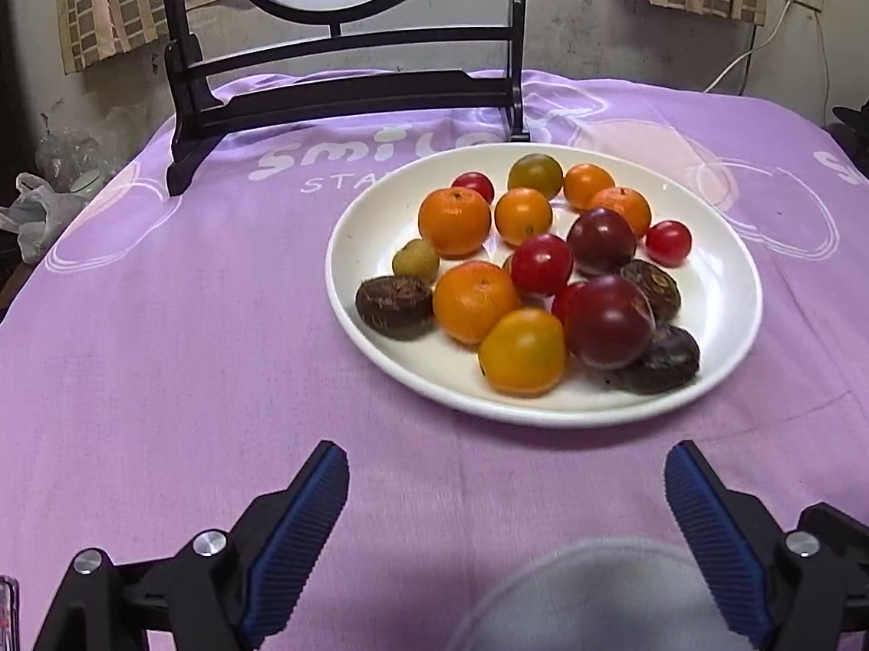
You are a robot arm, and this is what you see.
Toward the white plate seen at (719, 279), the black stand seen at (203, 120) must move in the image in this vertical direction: down.
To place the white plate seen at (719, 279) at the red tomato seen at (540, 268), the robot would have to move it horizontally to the left in the image.
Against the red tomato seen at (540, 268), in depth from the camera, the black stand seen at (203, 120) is farther.
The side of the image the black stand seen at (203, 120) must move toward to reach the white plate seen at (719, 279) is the right.
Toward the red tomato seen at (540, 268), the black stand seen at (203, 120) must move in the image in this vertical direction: down.
